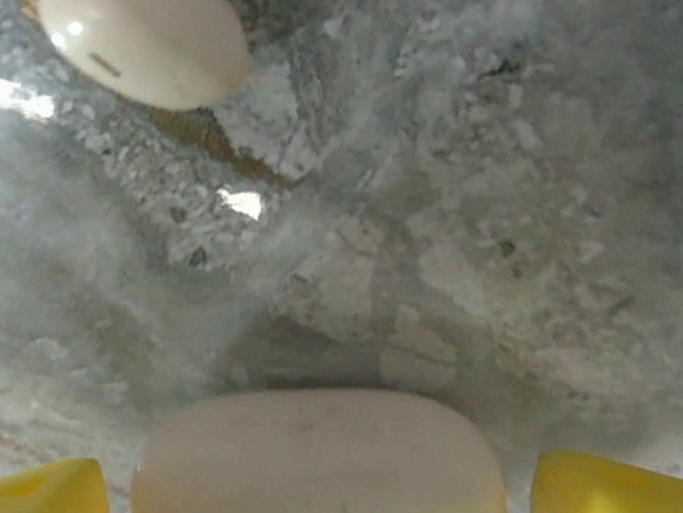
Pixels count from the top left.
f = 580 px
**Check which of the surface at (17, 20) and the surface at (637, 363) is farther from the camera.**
The surface at (637, 363)

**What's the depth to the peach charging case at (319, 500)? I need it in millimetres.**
71 mm

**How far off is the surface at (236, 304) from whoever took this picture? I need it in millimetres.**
79 mm

